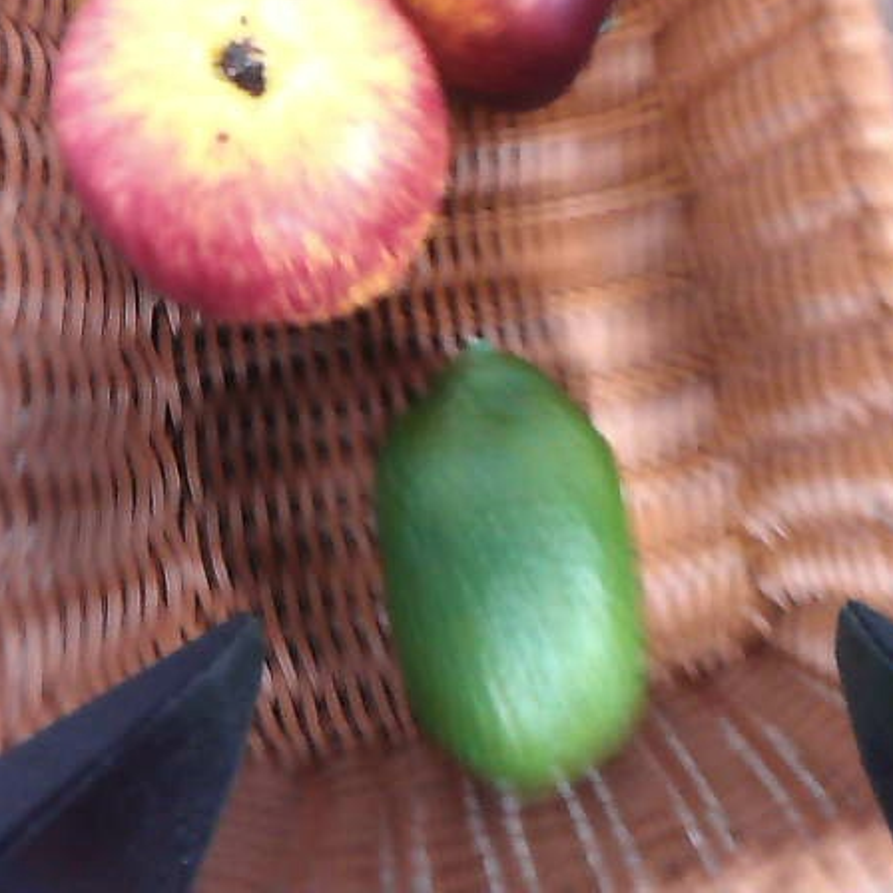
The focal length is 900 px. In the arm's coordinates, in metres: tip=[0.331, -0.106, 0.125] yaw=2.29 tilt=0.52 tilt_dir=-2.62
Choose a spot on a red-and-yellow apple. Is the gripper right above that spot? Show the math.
Red-and-yellow apple: at (250, 126)
Where the gripper would land: (535, 613)
Error right in the image ≈ -0.050 m
Error up in the image ≈ 0.081 m
Image right, in the arm's axes = (cos(yaw), sin(yaw)) = (cos(2.29), sin(2.29)) = (-0.659, 0.752)
Image up, in the arm's axes = (-sin(yaw), cos(yaw)) = (-0.752, -0.659)
Move = error right × image right + error up × image up = -0.050 × (-0.659, 0.752) + 0.081 × (-0.752, -0.659) = (-0.028, -0.091) m
Goal = tip + move = (0.331, -0.106) + (-0.028, -0.091) = (0.303, -0.197) m
Length of the move = √((-0.028)² + (-0.091)²) = 0.095 m
Lined up (within 0.02 m)? 0.095 ≥ 0.02, so no
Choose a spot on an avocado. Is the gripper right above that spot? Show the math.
Avocado: at (509, 571)
Where the gripper would land: (535, 613)
Error right in the image ≈ -0.005 m
Error up in the image ≈ 0.007 m
Image right, in the arm's axes = (cos(yaw), sin(yaw)) = (cos(2.29), sin(2.29)) = (-0.659, 0.752)
Image up, in the arm's axes = (-sin(yaw), cos(yaw)) = (-0.752, -0.659)
Move = error right × image right + error up × image up = -0.005 × (-0.659, 0.752) + 0.007 × (-0.752, -0.659) = (-0.002, -0.008) m
Goal = tip + move = (0.331, -0.106) + (-0.002, -0.008) = (0.329, -0.114) m
Length of the move = √((-0.002)² + (-0.008)²) = 0.008 m
Lined up (within 0.02 m)? 0.008 < 0.02, so yes
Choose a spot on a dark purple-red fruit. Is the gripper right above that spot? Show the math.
Dark purple-red fruit: at (501, 4)
Where the gripper would land: (535, 613)
Error right in the image ≈ -0.008 m
Error up in the image ≈ 0.117 m
Image right, in the arm's axes = (cos(yaw), sin(yaw)) = (cos(2.29), sin(2.29)) = (-0.659, 0.752)
Image up, in the arm's axes = (-sin(yaw), cos(yaw)) = (-0.752, -0.659)
Move = error right × image right + error up × image up = -0.008 × (-0.659, 0.752) + 0.117 × (-0.752, -0.659) = (-0.083, -0.083) m
Goal = tip + move = (0.331, -0.106) + (-0.083, -0.083) = (0.248, -0.189) m
Length of the move = √((-0.083)² + (-0.083)²) = 0.117 m
Lined up (within 0.02 m)? 0.117 ≥ 0.02, so no
